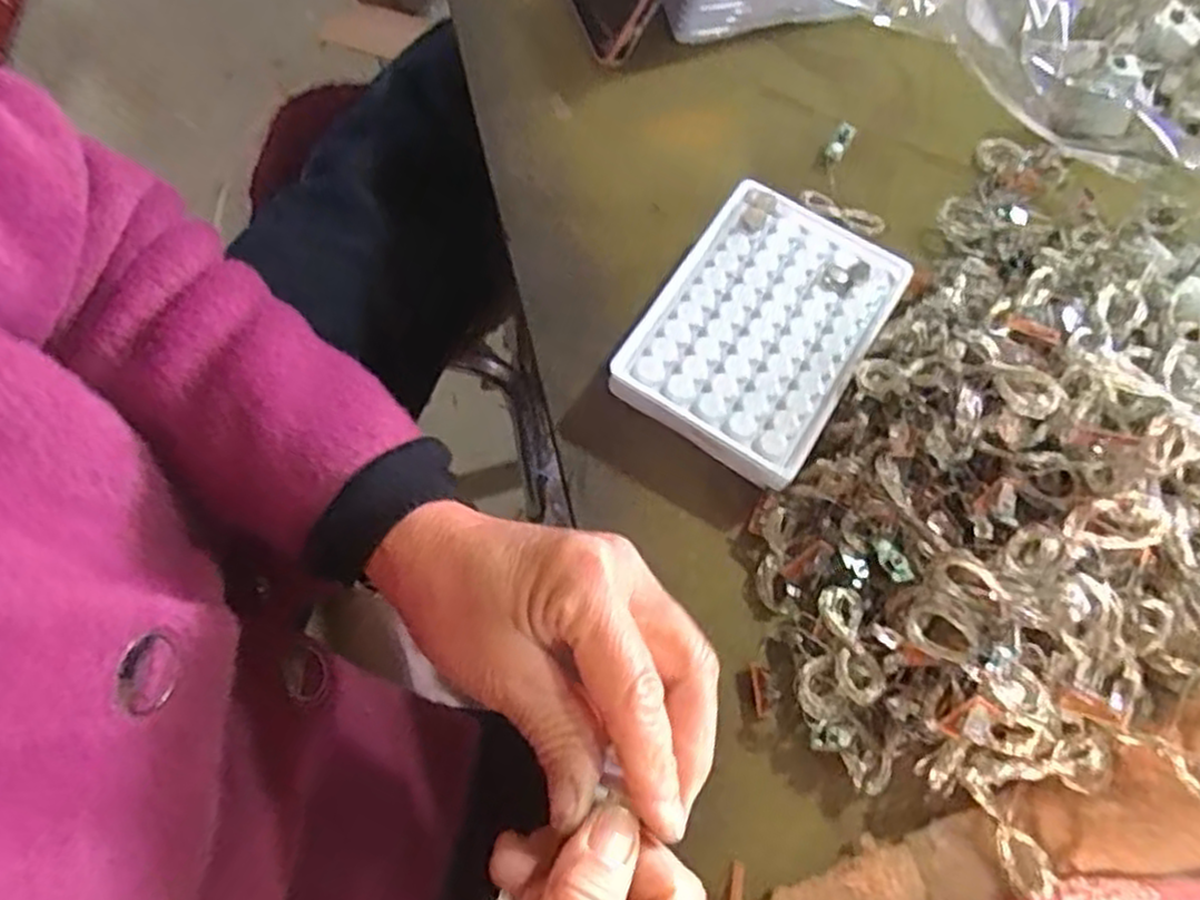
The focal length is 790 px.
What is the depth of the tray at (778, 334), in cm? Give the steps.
Endpoints: (829, 220), (694, 445)
Actual span ≈ 12.6 cm
Span in the image = √((829 - 694)² + (445 - 220)²) = 262 px
Distance from the camera = focal length × actual span / span in the image = 790 × 12.6 / 262 = 38.0 cm
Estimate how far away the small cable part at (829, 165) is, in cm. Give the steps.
Endpoints: (854, 126), (813, 210)
Actual span ≈ 5.1 cm
Span in the image = √((854 - 813)² + (210 - 126)²) = 93 px
Distance from the camera = focal length × actual span / span in the image = 790 × 5.1 / 93 = 43.3 cm
